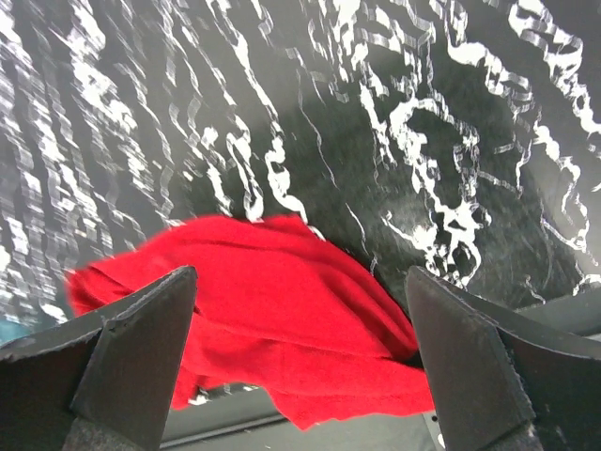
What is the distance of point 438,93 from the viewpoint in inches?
13.64

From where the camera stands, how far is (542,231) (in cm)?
31.6

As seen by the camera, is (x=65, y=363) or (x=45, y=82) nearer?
(x=65, y=363)

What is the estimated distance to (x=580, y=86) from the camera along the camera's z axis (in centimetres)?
30.8

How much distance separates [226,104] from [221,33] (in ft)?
0.285

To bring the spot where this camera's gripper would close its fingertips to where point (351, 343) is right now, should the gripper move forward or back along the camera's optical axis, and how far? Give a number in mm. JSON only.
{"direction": "forward", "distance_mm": 170}

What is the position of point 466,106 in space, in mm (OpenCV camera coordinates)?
(150, -114, 338)

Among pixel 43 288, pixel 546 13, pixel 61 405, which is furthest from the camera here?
pixel 43 288

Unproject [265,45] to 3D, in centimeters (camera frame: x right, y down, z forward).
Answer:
(-4.4, -20.6, 41.0)

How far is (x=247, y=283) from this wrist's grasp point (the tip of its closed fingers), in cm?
21.6

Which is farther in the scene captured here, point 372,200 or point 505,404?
point 372,200

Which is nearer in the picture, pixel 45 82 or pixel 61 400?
pixel 61 400

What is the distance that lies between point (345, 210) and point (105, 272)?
0.305 meters

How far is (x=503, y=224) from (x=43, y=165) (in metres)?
0.599

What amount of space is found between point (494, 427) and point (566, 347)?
1.02 inches

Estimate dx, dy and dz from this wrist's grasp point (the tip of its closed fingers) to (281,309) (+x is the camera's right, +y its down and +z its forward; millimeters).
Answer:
(-19, 54, 189)

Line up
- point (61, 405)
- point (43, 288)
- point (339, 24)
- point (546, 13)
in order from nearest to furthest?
1. point (61, 405)
2. point (546, 13)
3. point (339, 24)
4. point (43, 288)

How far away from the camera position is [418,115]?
0.352 m

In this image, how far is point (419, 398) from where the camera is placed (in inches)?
12.88

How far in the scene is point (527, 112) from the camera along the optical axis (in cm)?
32.1

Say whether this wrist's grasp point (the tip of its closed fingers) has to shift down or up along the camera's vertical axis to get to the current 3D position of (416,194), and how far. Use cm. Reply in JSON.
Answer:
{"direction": "up", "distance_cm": 5.3}

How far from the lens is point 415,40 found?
0.354 metres

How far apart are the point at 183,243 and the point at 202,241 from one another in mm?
28

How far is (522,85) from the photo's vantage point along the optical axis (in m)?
0.323

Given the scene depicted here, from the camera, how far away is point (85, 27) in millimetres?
505

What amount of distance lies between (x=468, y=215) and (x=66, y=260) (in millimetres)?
517

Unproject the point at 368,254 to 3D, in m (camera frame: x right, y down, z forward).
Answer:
(0.064, 0.024, 0.367)
